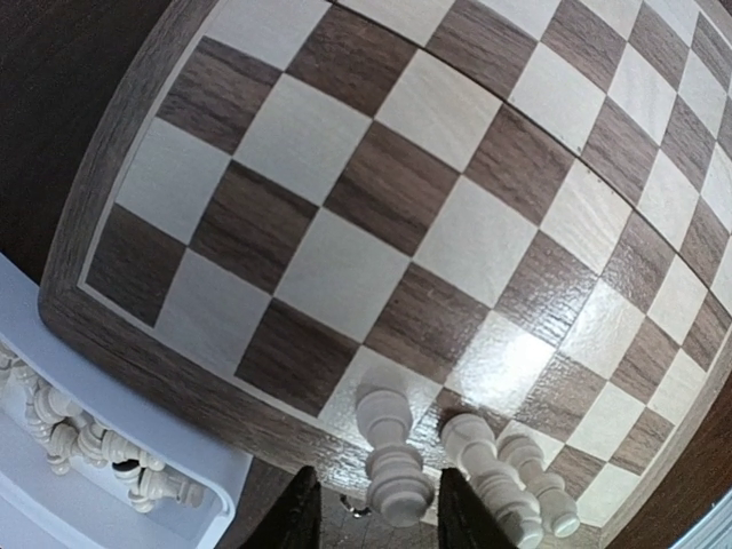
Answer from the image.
Does the surface at 387,193 fall at a range of less than 7cm from the camera?
A) Yes
B) No
B) No
Quick check: how far is the surface at 321,192 from the surface at 387,193? (Unit: centimetres)
1.9cm
How far back from the lens is the surface at 422,94?
A) 10.4cm
B) 19.3cm
A) 10.4cm
Please estimate how far the surface at 145,159 lies from the surface at 594,231.
A) 25.2cm
B) 14.8cm
C) 43.0cm
B) 14.8cm
What's the range from the camera to the surface at 594,231?
A) 20.9cm
B) 11.7cm
C) 67.6cm
D) 37.6cm
B) 11.7cm
From the camera, how far is the surface at 321,192?
A) 21.3cm
B) 10.8cm
B) 10.8cm
Depth of the surface at 145,159 from the viewer?
A) 4.9cm
B) 10.1cm
B) 10.1cm
